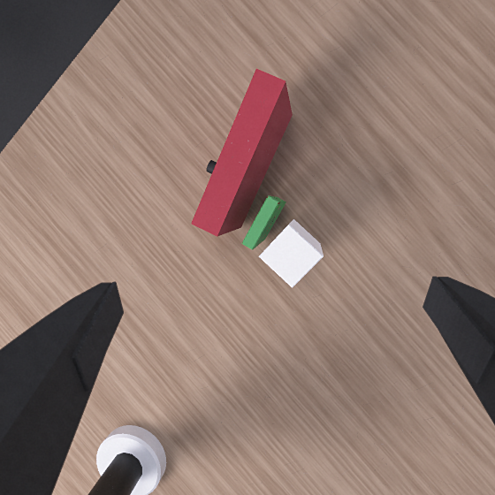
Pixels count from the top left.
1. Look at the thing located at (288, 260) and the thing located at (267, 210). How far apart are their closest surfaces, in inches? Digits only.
0.3
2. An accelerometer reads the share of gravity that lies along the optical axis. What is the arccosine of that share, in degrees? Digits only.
13
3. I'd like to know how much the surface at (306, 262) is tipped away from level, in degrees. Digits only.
0
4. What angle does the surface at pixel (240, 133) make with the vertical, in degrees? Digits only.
90
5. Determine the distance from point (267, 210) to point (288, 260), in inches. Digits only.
1.8
